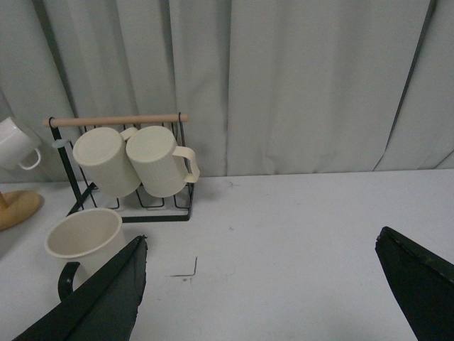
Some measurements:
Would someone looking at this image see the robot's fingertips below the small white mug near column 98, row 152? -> yes
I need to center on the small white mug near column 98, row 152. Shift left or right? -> left
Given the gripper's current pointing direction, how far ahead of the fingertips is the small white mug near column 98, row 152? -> approx. 295mm
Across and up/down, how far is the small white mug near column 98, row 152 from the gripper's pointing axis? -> 198mm to the left, 109mm down
